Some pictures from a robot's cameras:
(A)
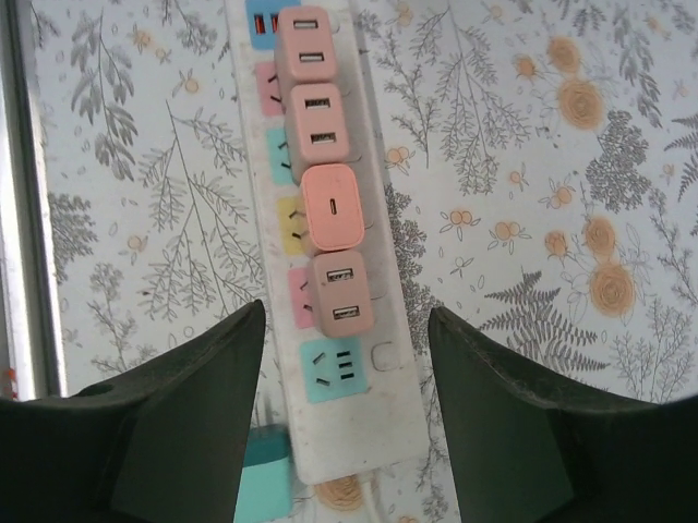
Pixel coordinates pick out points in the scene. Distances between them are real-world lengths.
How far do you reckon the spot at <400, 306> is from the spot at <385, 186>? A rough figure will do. Approximately 9 centimeters.
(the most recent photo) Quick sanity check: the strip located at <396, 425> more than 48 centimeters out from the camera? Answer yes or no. No.
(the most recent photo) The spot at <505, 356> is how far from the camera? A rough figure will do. Approximately 10 centimeters.
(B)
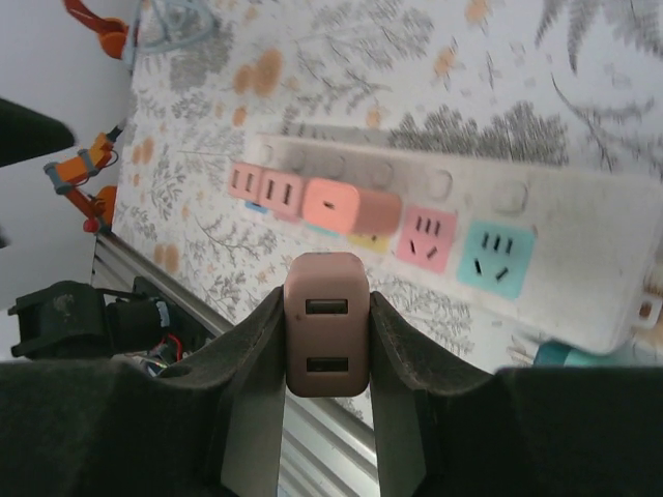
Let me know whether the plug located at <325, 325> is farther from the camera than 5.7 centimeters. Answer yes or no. Yes.
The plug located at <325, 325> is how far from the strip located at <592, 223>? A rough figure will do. Approximately 13 centimeters.
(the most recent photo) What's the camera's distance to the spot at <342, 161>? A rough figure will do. Approximately 28 centimeters.
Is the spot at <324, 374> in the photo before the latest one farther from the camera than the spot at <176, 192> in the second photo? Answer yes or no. No.
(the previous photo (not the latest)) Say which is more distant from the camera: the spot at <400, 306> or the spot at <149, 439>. The spot at <400, 306>.
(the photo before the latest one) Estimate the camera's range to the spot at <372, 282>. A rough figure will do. Approximately 25 centimeters.
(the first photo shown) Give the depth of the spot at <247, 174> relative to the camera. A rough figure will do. Approximately 28 centimeters.
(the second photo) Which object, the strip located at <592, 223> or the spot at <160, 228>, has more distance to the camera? The spot at <160, 228>.
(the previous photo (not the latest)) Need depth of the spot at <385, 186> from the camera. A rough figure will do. Approximately 29 centimeters.
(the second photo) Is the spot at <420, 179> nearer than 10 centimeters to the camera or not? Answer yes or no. No.
